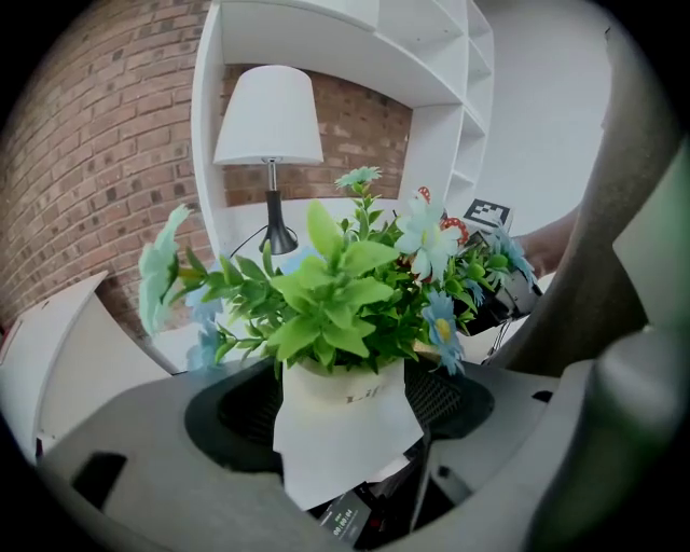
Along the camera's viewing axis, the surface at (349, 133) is 522 millimeters out.
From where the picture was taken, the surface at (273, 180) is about 299 millimeters away.
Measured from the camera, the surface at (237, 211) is 418 millimeters away.
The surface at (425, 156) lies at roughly 539 millimeters from the camera.
